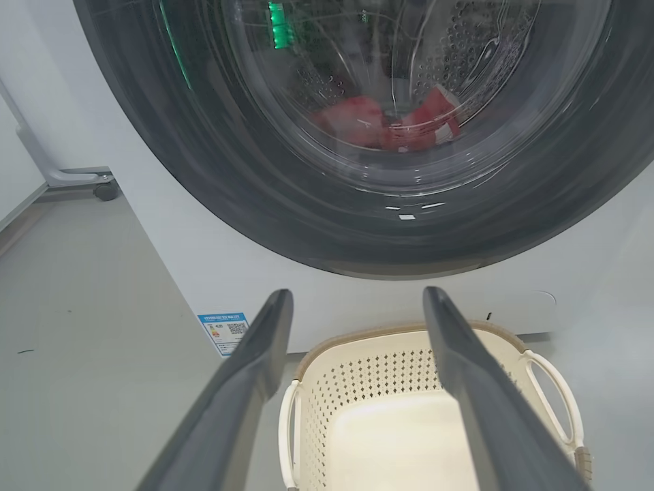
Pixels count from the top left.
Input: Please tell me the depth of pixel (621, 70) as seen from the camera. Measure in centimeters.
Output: 23.8 centimeters
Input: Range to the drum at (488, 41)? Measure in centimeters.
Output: 30.8 centimeters
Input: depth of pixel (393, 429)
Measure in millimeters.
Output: 414 millimeters
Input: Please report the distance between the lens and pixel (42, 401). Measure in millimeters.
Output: 411 millimeters
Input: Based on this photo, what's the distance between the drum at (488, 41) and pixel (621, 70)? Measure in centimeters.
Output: 11.8 centimeters
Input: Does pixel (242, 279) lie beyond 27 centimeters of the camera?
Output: yes
